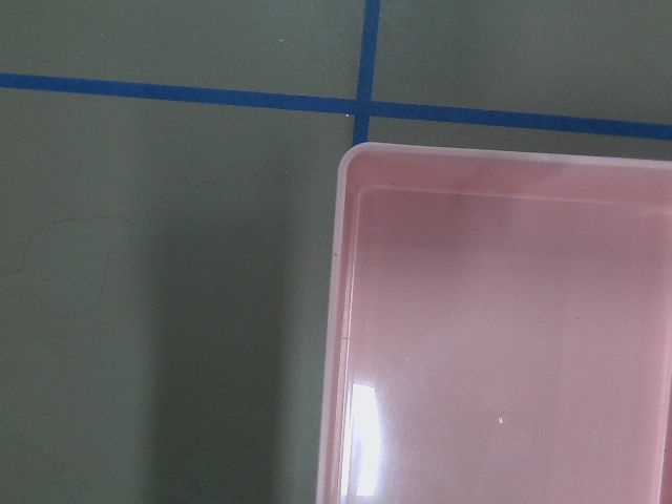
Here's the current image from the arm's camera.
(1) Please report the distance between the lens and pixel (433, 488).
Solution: 335 mm
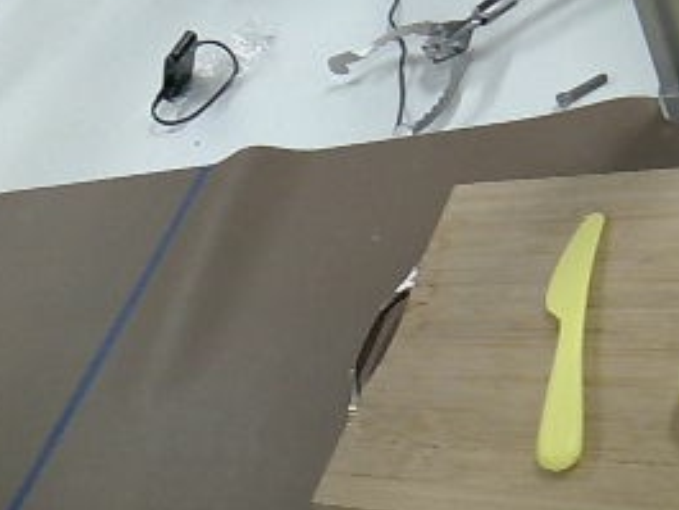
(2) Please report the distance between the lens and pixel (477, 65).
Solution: 1065 mm
